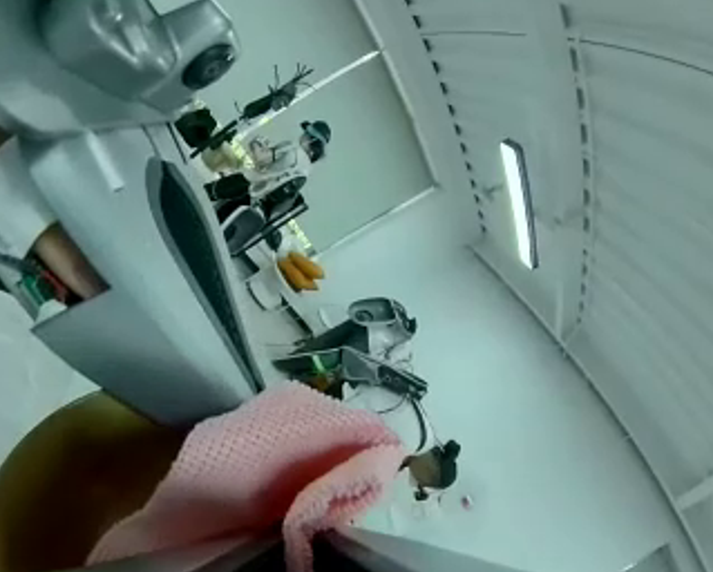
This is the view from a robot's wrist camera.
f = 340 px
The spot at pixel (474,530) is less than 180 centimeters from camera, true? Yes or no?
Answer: no
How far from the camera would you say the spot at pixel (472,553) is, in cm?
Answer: 227.0 centimeters
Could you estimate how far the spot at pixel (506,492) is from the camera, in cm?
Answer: 254.8 centimeters
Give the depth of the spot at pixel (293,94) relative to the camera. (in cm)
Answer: 270.6 centimeters
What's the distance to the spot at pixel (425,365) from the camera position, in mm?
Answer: 3763 millimeters
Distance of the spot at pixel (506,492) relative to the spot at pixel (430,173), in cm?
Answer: 353.9 centimeters
